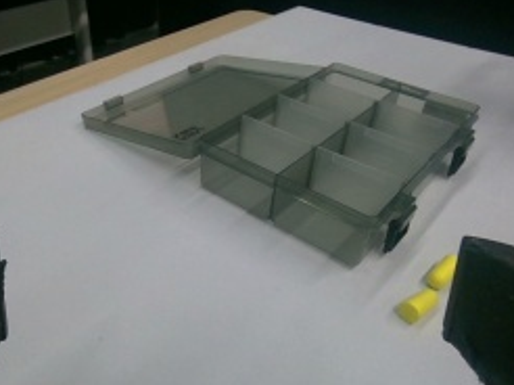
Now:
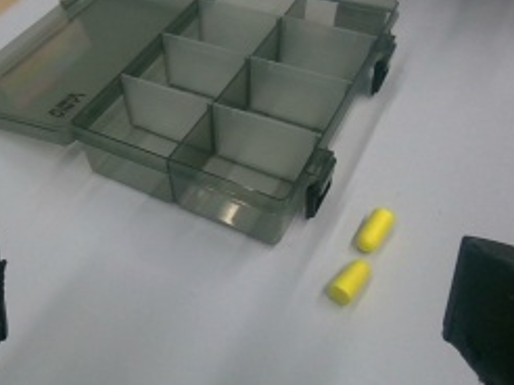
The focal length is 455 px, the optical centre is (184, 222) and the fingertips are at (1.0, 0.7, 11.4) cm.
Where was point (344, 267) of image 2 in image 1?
[415, 294]
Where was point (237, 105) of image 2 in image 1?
[336, 151]
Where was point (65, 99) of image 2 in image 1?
[188, 129]
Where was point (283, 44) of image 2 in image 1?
[376, 121]
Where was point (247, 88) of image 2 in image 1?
[342, 147]
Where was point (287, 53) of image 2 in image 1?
[377, 130]
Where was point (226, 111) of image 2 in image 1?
[327, 154]
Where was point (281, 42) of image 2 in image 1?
[374, 120]
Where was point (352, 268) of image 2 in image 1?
[423, 294]
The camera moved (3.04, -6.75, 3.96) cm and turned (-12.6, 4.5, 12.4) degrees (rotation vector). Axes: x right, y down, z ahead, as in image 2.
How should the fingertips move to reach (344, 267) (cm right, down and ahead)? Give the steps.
In image 1: (415, 294)
Lens distortion: small
With the camera's turn undone = (415, 294) rotated by (12.6, -4.5, -12.4) degrees = (371, 148)
Disparity in y = 148 − 267 = -119 px
Pixels from centre = 148 − 222 = -74 px
Depth = (focal length × move down − pixels from centre × move ahead) / disparity = (455 × (-6.75) − (-74) × 3.96) / (-119) = (-3071.25 − (-293.04)) / (-119) = -2778.21 / (-119) = 23.3 cm
Right of the camera = (x − centre x) × depth / focal length = (344 − 184) × 23.3 / 455 = 8.2 cm
Down from the camera = (y − centre y) × depth / focal length = (267 − 222) × 23.3 / 455 = 2.3 cm
From the fingertips = (right, down, depth) − fingertips = (8.2, 2.3, 23.3) − (1.0, 0.7, 11.4) = (7.2, 1.6, 11.9) cm
Between the fingers? no
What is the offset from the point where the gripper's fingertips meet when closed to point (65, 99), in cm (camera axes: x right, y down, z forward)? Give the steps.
In image 1: (188, 129)
Lens distortion: small
With the camera's turn undone = (188, 129) rotated by (12.6, -4.5, -12.4) degrees = (118, 24)
Disparity in y = 24 − 99 = -75 px
Pixels from centre = 24 − 222 = -198 px
Depth = (focal length × move down − pixels from centre × move ahead) / disparity = (455 × (-6.75) − (-198) × 3.96) / (-75) = (-3071.25 − (-784.08)) / (-75) = -2287.17 / (-75) = 30.5 cm
Right of the camera = (x − centre x) × depth / focal length = (65 − 184) × 30.5 / 455 = -8.0 cm
Down from the camera = (y − centre y) × depth / focal length = (99 − 222) × 30.5 / 455 = -8.2 cm
From the fingertips = (right, down, depth) − fingertips = (-8.0, -8.2, 30.5) − (1.0, 0.7, 11.4) = (-9.0, -8.9, 19.1) cm
Between the fingers? no
